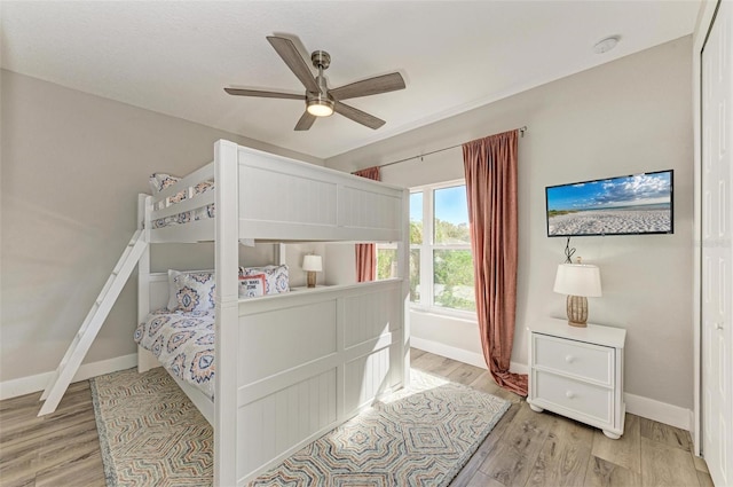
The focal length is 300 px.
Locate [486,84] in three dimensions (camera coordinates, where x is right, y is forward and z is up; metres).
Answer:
(1.09, 2.71, 1.45)

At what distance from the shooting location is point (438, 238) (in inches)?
142

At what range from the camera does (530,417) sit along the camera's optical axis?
2186mm

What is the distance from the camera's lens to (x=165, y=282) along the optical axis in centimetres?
315

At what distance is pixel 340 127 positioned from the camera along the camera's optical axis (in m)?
3.71

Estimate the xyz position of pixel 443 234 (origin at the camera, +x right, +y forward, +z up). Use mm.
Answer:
(923, 3545, 109)

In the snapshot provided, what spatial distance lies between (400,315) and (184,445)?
69.4 inches

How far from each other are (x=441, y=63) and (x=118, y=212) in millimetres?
3374

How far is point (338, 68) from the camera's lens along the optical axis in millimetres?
2451

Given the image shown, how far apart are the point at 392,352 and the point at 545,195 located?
190cm

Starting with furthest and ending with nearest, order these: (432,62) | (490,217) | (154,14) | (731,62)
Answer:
(490,217)
(432,62)
(154,14)
(731,62)

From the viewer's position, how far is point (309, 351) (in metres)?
1.90

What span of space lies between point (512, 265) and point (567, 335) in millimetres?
773

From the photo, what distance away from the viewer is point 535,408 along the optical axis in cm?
225

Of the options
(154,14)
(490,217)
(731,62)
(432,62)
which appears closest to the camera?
(731,62)

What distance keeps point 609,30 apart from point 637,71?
1.46 ft

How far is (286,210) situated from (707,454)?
108 inches

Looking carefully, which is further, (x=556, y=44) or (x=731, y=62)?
(x=556, y=44)

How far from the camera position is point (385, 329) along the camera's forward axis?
8.16 ft

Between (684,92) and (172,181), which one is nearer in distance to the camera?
(684,92)

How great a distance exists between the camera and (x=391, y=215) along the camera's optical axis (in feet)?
8.45

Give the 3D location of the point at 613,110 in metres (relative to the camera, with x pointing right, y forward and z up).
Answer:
(1.91, 2.30, 1.03)
